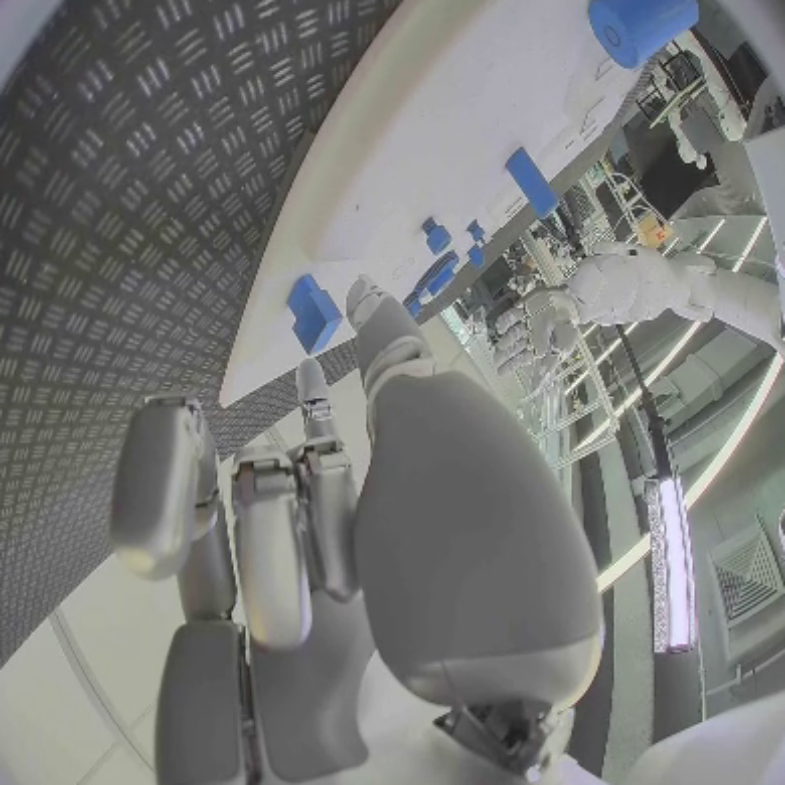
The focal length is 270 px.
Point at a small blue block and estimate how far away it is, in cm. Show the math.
Pixel: (317, 317)
Edges: (293, 324), (333, 300)
Apparent span = √((333 − 293)² + (324 − 300)²) = 47 px
Real span ≈ 2.1 cm
Distance from the camera = focal length × real span ÷ apparent span = 270 × 2.1 ÷ 47 = 12.1 cm
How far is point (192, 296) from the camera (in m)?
0.081
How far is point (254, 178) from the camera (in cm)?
6.5
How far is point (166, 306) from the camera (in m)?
0.074
